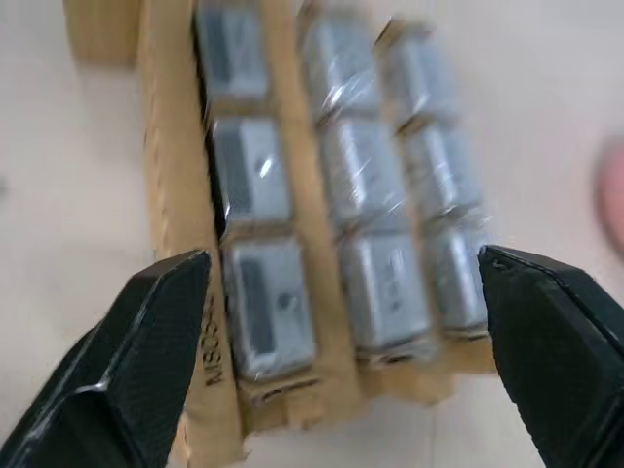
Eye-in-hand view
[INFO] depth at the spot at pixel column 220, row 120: 13.2 centimetres
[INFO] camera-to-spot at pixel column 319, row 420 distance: 12.2 centimetres
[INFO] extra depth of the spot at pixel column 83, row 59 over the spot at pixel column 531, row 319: 7.1 centimetres
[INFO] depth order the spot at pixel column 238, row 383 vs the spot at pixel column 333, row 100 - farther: the spot at pixel column 333, row 100
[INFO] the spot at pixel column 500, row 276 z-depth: 8.8 centimetres
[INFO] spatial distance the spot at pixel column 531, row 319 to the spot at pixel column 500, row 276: 1.6 centimetres
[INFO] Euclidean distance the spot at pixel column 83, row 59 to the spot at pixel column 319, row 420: 15.6 centimetres
